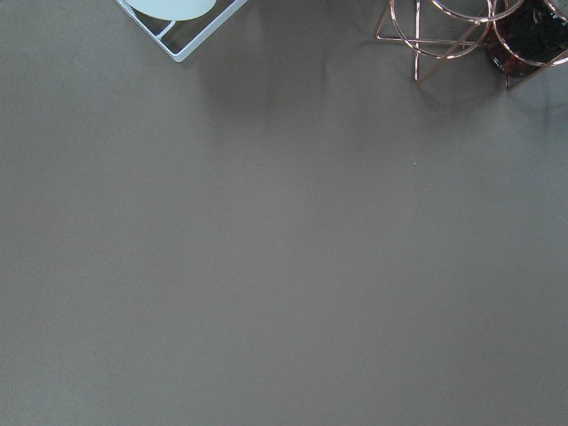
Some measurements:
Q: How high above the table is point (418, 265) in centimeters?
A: 0.0 centimeters
